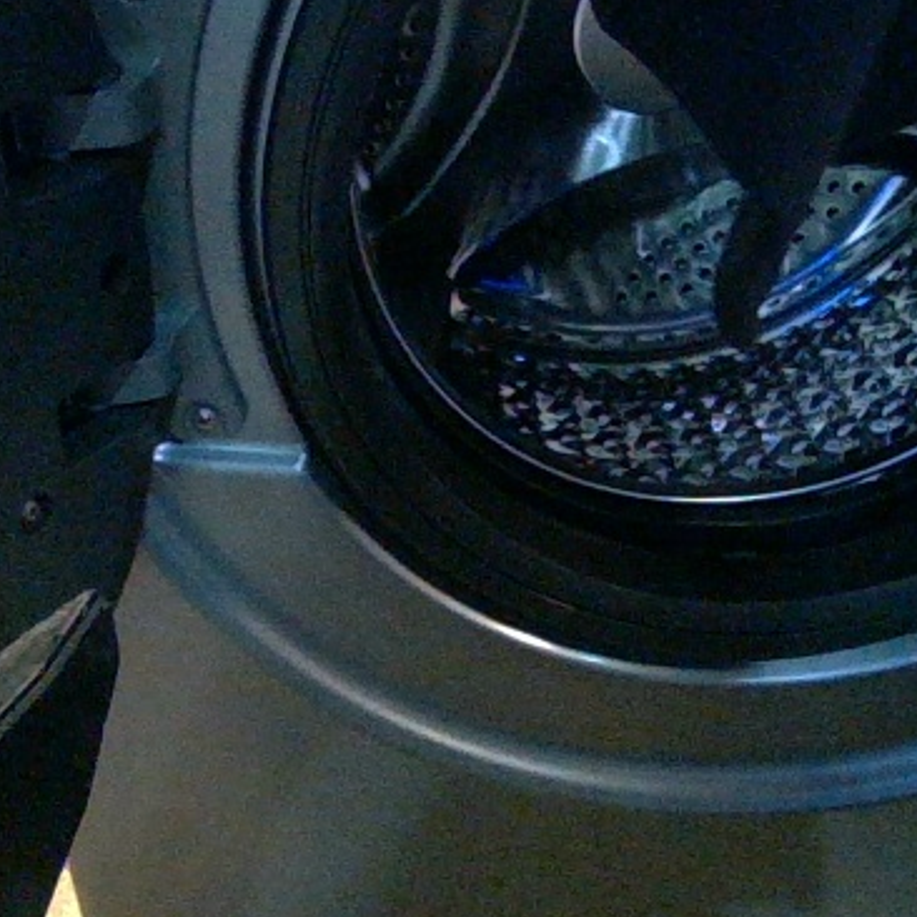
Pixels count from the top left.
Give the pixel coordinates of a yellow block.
I can't answer that: there isn't a yellow block in the photo.
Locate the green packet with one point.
I can't see the green packet here.
Give me the depth of the gasket at (x=299, y=281). Reply in plain English.
In this image, the depth of the gasket at (x=299, y=281) is roughly 0.34 m.
